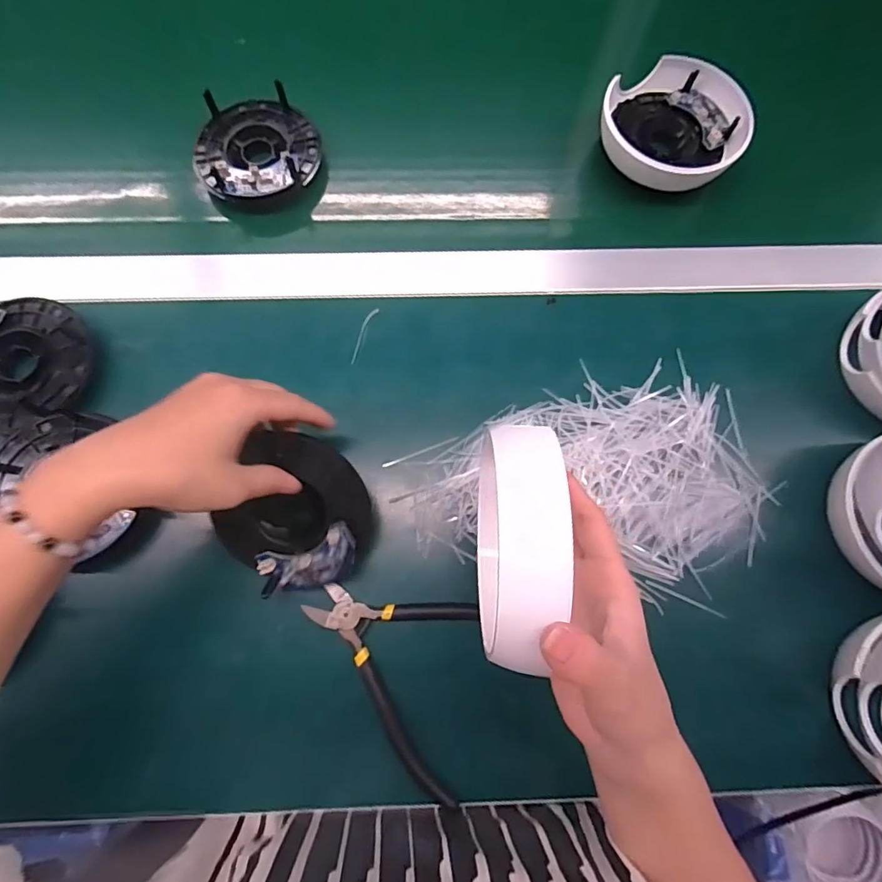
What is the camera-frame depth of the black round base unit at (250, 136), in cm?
41.8
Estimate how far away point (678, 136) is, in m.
0.394
